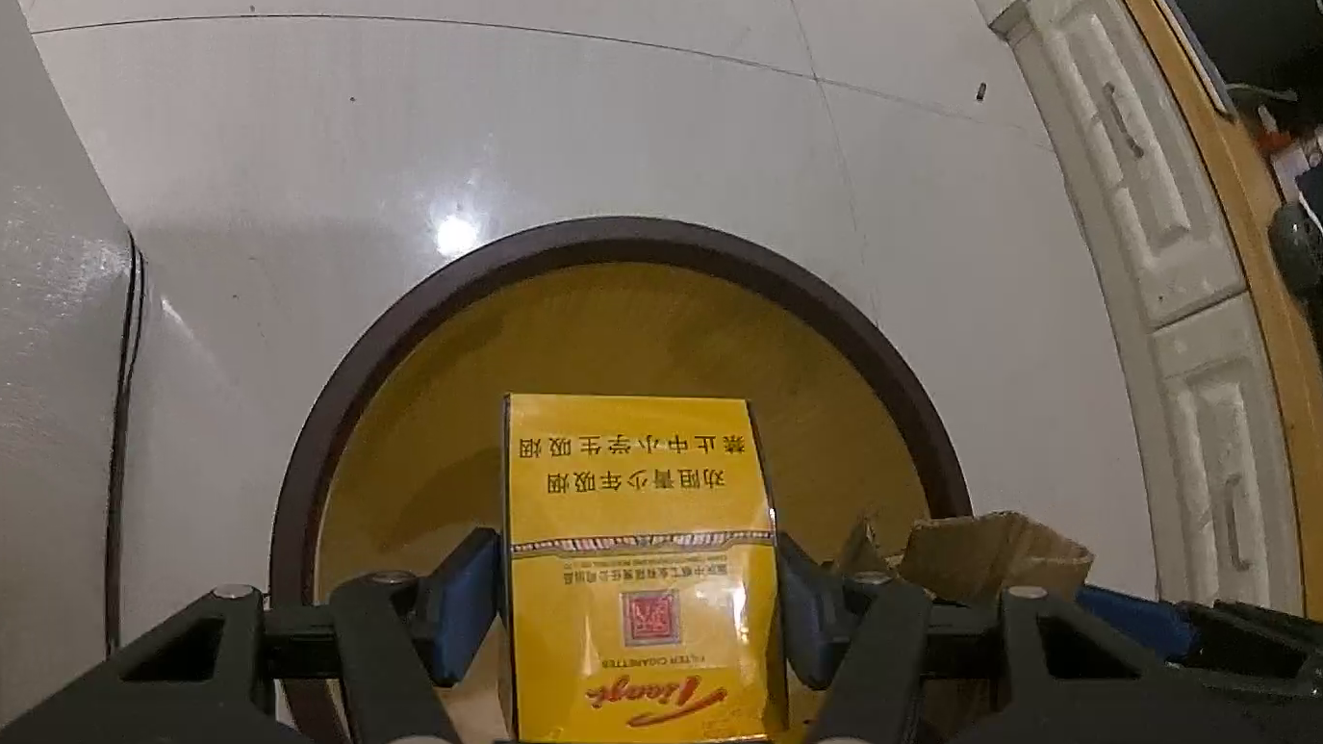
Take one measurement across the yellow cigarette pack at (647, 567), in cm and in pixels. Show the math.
Real size ≈ 4.9 cm
Edge pixels: (506, 574), (776, 561)
Size in pixels = √((776 − 506)² + (574 − 561)²) = 270 px
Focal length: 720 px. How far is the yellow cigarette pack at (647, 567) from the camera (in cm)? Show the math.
Distance = focal length × real size / size in pixels = 720 × 4.9 / 270 = 13.1 cm
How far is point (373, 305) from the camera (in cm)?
47.6
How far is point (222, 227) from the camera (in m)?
0.452
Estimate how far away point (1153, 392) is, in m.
0.703
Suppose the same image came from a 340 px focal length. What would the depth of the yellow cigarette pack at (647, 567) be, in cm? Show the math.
Distance = focal length × real size / size in pixels = 340 × 4.9 / 270 = 6.2 cm
